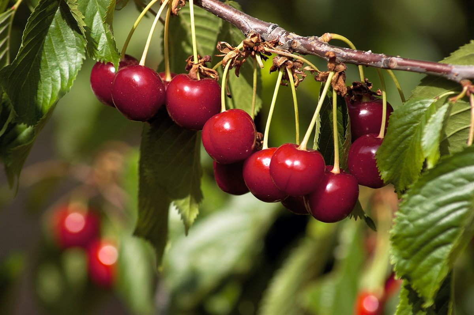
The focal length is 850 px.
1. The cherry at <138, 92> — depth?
0.332 metres
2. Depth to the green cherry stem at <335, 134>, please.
0.321 metres
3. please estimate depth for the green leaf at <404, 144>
0.316 metres
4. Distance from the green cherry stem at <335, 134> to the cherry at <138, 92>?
0.079 metres
